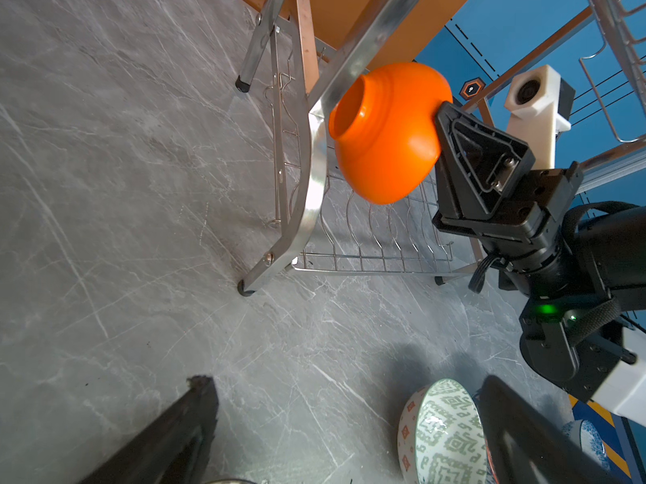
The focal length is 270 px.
Could you work out how far sideways the hand needs to shift to line up with the orange-patterned bowl at 380,123? Report lengths in millimetres. Roughly is fine. 23 millimetres right
What is the current distance between the fingertips and the dish rack at 342,236? Report lengths in millimetres. Roughly is fine. 263 millimetres
How much approach distance remains between the fingertips and the orange-patterned bowl at 380,123? Report lengths in millimetres. Roughly is fine. 141 millimetres
by how far is the orange-patterned bowl at 380,123 above or below the gripper axis in the wrist cam image
Report lengths in millimetres. Roughly is fine. 69 millimetres up
